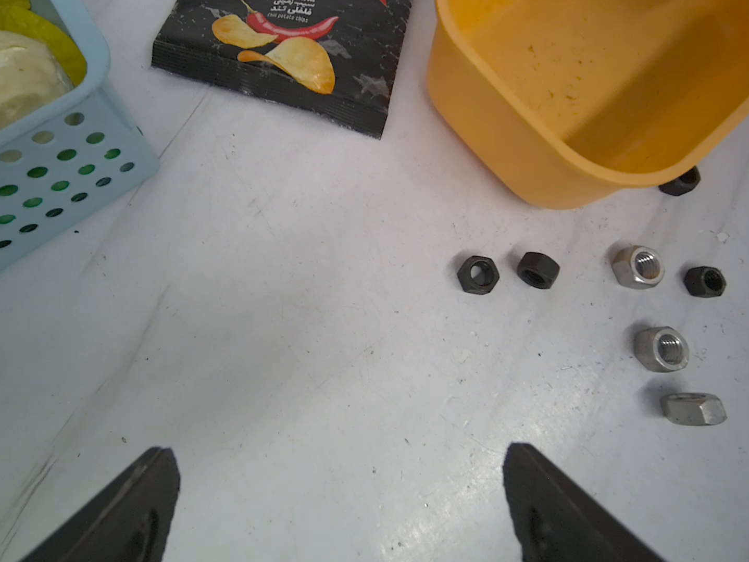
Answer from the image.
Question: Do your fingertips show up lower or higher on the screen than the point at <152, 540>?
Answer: higher

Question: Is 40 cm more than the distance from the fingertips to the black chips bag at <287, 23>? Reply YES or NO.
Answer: YES

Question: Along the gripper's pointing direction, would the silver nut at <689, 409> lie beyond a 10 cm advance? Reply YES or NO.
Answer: NO

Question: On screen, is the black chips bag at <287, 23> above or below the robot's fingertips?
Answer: above

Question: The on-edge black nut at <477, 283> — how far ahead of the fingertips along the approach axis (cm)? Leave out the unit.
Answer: 12.9

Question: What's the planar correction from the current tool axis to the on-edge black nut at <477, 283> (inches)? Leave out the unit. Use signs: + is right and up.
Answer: 3.8, -1.0

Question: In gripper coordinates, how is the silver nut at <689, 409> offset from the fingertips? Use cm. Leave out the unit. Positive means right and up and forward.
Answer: 20.6, -7.3, 7.8

